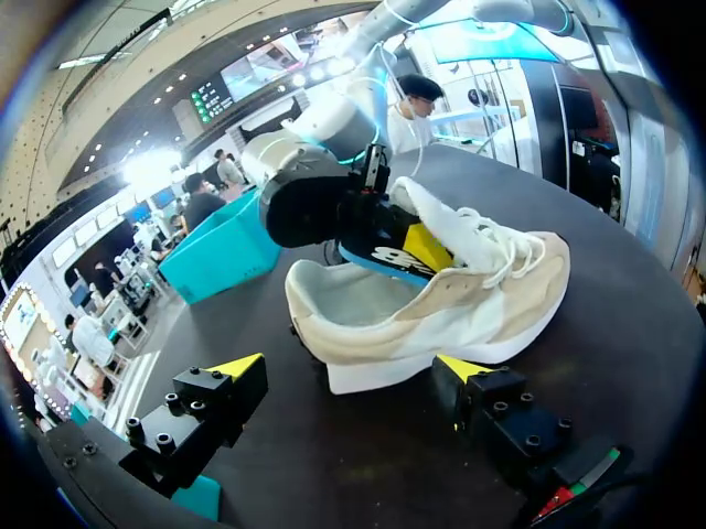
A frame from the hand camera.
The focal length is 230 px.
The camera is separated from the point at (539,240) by 16.1 cm.
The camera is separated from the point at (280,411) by 20.9 cm.
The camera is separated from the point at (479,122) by 297.0 cm.
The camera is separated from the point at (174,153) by 445.0 cm.
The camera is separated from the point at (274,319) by 34.4 cm.
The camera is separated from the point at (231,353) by 31.3 cm.
